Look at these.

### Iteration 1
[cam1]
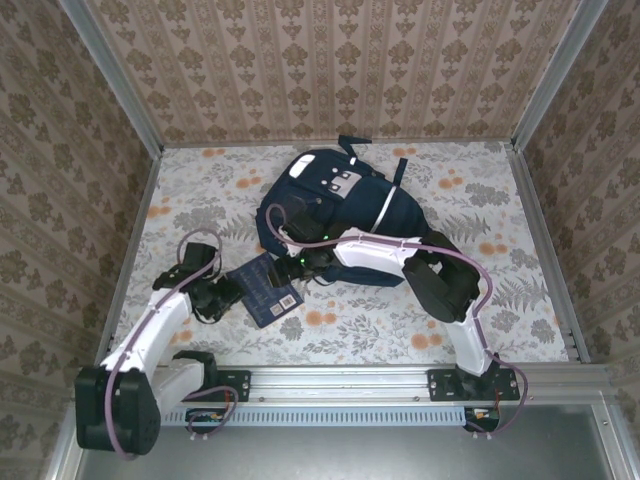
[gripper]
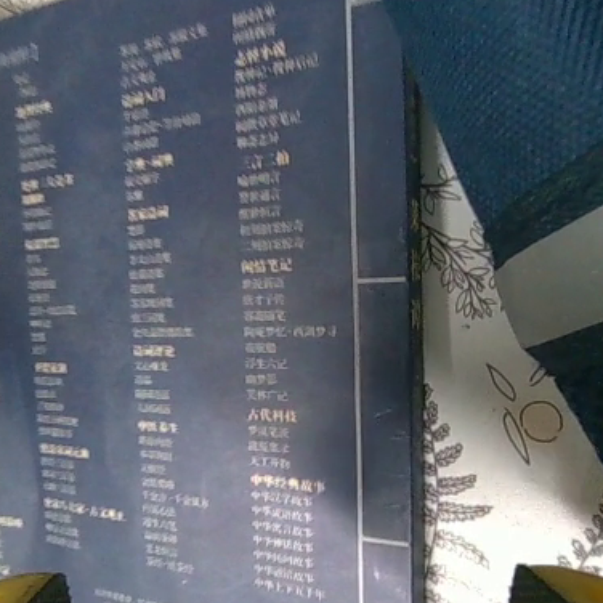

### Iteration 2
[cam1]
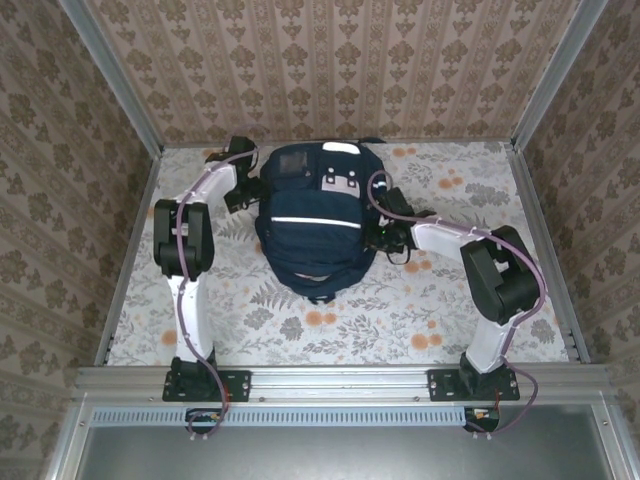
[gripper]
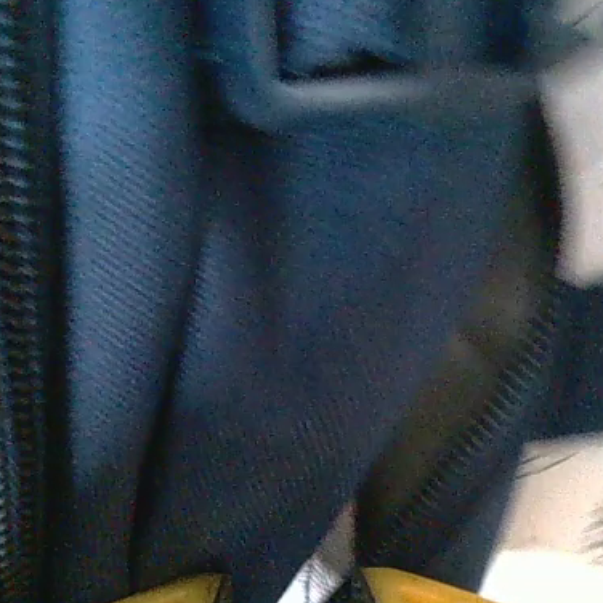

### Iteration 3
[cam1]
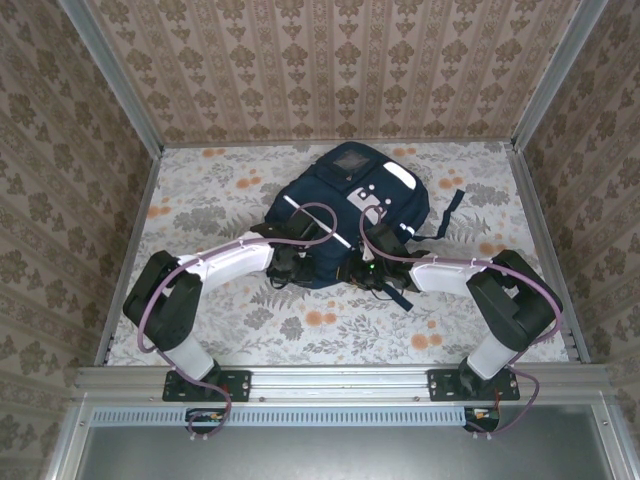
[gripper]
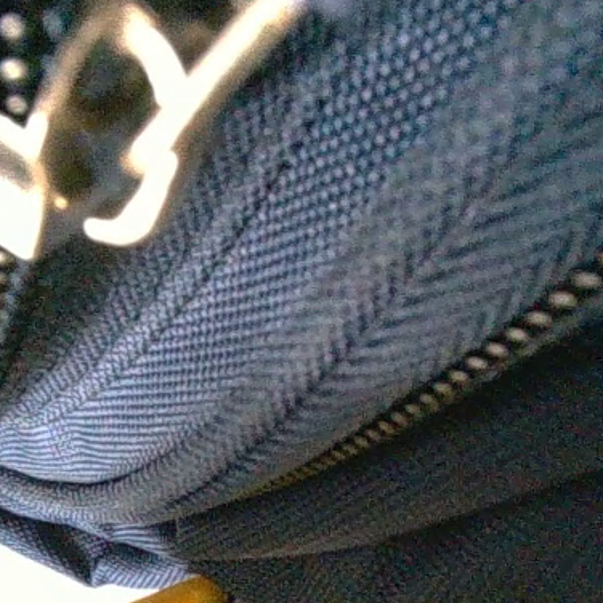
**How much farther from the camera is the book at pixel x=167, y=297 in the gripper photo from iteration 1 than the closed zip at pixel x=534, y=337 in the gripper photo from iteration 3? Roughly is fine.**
8 cm

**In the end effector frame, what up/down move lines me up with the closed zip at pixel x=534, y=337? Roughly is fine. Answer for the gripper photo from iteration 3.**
up 5 cm

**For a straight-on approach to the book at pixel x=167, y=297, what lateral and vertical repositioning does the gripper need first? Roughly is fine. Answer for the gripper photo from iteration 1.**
left 3 cm, up 3 cm

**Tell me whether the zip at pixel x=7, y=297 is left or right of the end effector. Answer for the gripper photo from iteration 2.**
left

